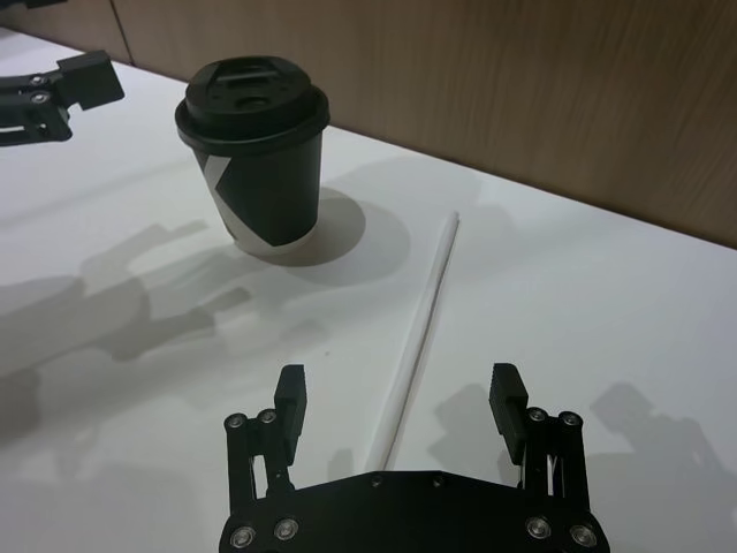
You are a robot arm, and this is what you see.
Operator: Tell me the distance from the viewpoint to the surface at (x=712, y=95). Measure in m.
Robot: 0.279 meters
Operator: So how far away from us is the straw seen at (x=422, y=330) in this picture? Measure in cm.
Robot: 27.4 centimeters
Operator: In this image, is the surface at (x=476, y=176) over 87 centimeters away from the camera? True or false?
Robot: false
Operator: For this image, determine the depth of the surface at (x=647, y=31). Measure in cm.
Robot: 27.6 centimeters
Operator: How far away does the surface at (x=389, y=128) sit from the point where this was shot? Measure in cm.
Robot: 41.6 centimeters
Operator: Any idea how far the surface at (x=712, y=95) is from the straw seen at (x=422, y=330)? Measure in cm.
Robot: 23.3 centimeters
